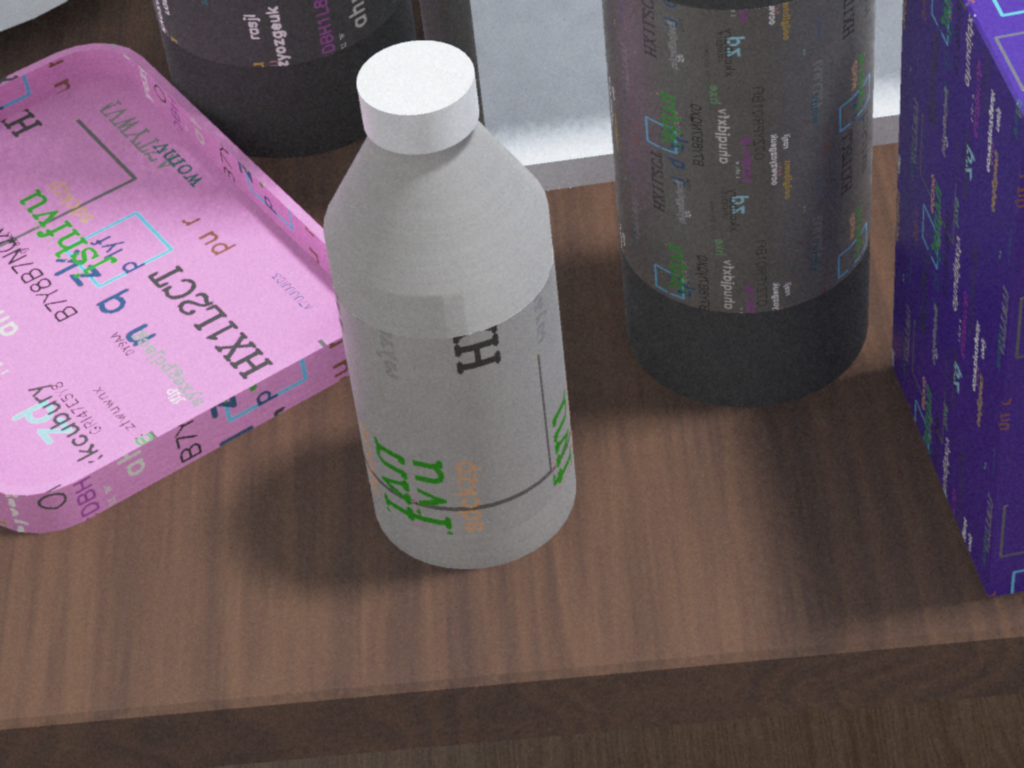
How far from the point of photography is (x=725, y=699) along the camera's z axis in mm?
706

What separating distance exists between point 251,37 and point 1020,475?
307 mm

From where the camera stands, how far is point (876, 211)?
2.684 feet

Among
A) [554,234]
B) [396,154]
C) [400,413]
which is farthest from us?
[554,234]

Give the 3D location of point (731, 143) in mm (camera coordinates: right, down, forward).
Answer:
(60, -66, 687)

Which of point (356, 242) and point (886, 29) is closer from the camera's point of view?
point (356, 242)

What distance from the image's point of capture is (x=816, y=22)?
663mm

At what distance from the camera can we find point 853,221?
0.728 metres

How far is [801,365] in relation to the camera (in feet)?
2.466

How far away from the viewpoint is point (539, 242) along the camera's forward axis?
2.161 feet

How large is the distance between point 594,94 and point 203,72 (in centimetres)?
13.3

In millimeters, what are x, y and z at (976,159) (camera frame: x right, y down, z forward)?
(116, -56, 626)

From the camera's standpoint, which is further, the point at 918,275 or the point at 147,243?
the point at 147,243

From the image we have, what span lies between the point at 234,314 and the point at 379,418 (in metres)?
0.129

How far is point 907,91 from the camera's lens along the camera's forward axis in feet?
2.241

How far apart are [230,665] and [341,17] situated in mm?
237

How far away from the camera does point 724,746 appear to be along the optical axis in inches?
62.98
